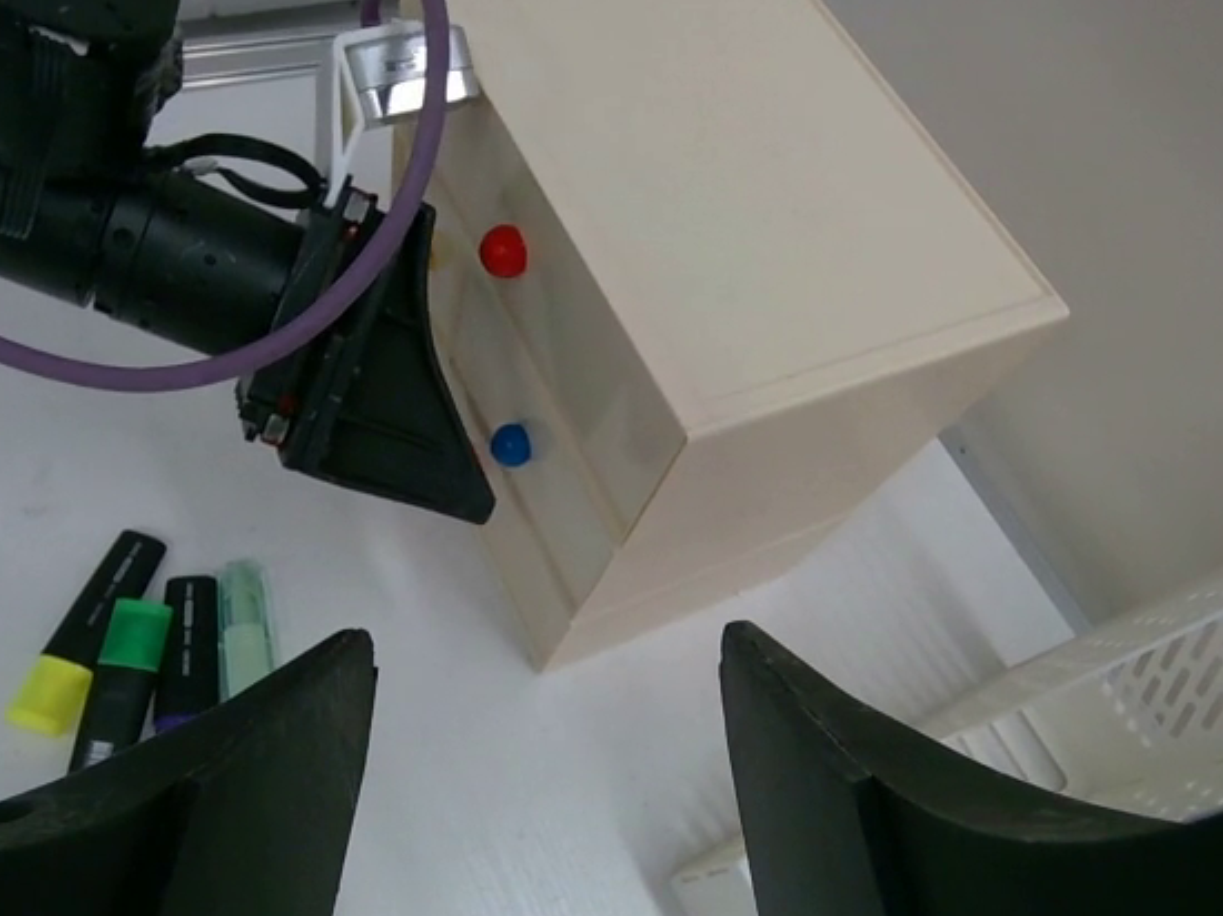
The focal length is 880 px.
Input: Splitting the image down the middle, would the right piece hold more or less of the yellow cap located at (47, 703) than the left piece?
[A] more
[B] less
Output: [B]
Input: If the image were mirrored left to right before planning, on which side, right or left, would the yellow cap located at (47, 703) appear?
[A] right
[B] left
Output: [A]
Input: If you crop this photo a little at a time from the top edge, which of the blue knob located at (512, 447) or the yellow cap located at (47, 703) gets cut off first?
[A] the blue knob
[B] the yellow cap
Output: [A]
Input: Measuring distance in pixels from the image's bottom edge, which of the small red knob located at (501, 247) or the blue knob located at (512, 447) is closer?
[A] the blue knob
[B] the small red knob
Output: [A]
